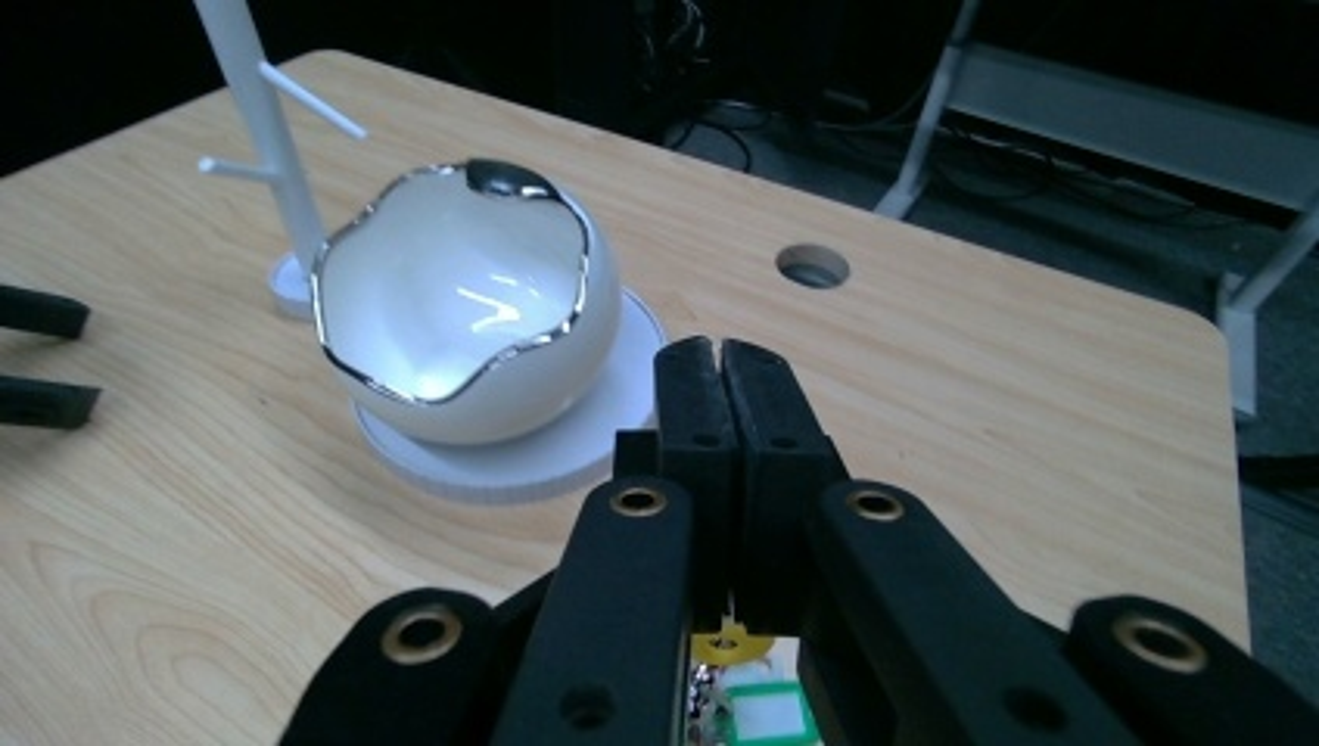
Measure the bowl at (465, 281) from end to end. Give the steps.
Actual size ~ 12.4 cm
Opposite edges: (359, 402), (581, 206)
Size in pixels = sqrt((581 - 359)**2 + (402 - 206)**2) = 296 px
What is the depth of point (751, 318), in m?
0.41
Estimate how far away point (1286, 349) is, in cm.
141.3
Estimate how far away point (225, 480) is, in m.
0.32
